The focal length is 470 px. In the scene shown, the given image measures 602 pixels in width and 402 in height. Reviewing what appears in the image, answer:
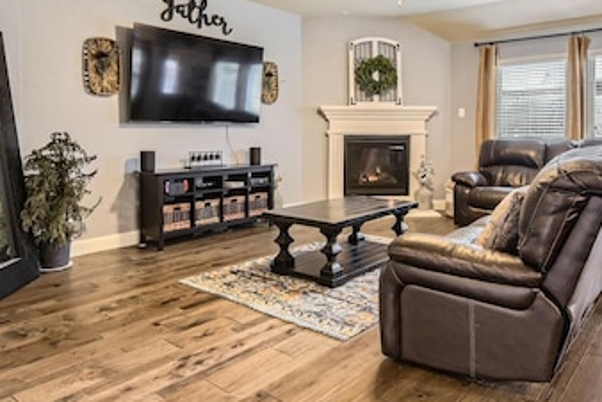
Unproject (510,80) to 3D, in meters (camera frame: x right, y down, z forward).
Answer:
(2.86, -1.66, 6.16)

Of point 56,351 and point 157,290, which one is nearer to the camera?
point 56,351

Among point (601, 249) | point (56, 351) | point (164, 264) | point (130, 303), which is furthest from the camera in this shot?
point (164, 264)

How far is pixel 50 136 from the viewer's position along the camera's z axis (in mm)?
4146

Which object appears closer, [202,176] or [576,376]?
[576,376]

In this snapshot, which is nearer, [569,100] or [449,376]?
[449,376]

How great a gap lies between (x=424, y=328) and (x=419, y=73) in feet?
16.2

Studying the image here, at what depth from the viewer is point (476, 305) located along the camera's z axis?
2.09m

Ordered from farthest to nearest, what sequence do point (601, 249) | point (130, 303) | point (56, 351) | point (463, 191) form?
point (463, 191)
point (130, 303)
point (56, 351)
point (601, 249)

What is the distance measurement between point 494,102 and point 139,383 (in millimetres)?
5599

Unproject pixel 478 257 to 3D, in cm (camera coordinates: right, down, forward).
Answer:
(77, 23, 208)

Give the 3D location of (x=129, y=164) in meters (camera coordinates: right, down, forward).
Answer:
(-1.67, -0.39, 4.72)

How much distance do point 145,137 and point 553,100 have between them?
496 cm

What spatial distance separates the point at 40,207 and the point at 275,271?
182 cm

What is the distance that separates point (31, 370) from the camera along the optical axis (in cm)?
242

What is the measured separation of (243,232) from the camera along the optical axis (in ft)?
17.3

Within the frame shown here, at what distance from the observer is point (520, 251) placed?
1982 mm

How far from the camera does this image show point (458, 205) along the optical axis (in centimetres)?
538

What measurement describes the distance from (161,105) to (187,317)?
2484mm

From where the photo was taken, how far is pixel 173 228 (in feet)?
15.3

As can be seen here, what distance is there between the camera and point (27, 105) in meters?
3.97

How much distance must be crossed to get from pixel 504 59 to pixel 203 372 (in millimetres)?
5649

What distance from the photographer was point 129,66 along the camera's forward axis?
14.9 feet
